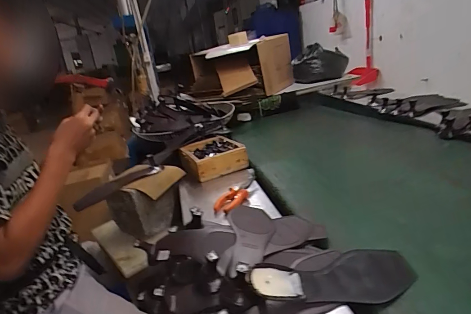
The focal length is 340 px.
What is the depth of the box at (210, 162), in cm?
101.1
